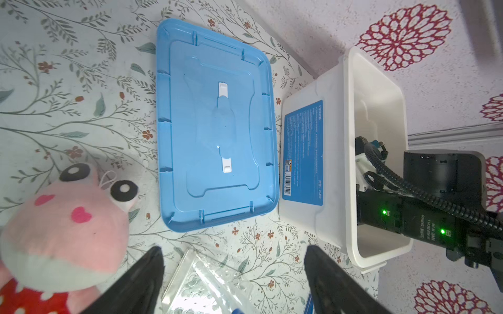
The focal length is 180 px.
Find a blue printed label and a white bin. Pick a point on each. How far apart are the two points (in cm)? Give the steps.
Blue printed label: pixel (302, 123), depth ~ 36.1 cm
White bin: pixel (360, 95), depth ~ 41.2 cm
Gap across the image ~ 17.1 cm
Depth gap = 41.2 - 36.1 = 5.1 cm
Distance = sqrt(gap across the image**2 + depth gap**2) = sqrt(17.1**2 + 5.1**2) = 17.8 cm
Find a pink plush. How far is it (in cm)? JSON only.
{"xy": [63, 239], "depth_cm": 15.8}
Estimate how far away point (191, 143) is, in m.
0.31
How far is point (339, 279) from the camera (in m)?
0.07
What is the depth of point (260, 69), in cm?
39.9
